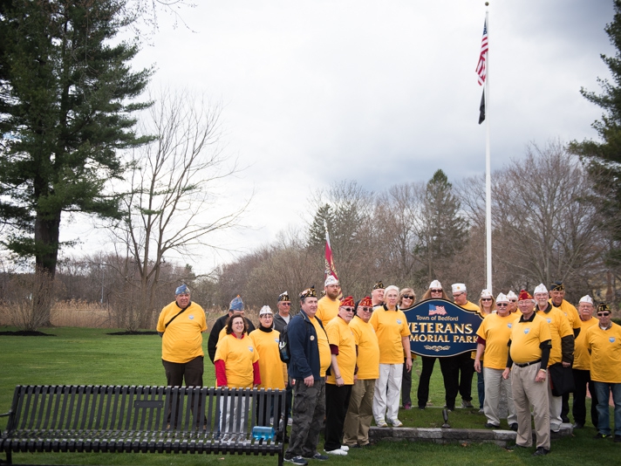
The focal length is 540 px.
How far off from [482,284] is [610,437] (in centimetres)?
3360

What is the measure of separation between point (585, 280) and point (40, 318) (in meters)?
27.7

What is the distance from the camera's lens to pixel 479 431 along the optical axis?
291 inches

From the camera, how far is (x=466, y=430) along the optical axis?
24.2 feet

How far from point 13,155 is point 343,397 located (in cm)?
2355

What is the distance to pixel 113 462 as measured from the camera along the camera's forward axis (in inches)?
234

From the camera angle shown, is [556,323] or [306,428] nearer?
[306,428]

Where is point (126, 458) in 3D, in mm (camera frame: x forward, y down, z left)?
(6148, 2587, 2117)

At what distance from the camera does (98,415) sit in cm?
546

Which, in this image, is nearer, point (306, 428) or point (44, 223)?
point (306, 428)

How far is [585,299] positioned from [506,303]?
5.15 feet

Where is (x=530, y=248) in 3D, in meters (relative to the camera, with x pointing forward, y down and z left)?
(30.29, 0.86, -12.36)

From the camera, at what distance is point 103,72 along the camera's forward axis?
2372cm

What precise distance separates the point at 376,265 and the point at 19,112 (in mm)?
24101

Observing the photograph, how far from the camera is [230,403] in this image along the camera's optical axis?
552cm

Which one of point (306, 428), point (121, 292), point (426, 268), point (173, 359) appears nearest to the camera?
point (306, 428)

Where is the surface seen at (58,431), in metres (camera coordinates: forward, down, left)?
(5.38, 1.99, 2.53)

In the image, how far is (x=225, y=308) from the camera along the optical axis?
122ft

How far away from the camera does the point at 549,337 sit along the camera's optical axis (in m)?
6.92

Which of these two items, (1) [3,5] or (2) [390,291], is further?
(1) [3,5]

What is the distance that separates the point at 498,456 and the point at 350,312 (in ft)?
8.37

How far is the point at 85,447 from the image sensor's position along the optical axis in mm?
5143

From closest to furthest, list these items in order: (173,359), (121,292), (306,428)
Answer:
(306,428) < (173,359) < (121,292)
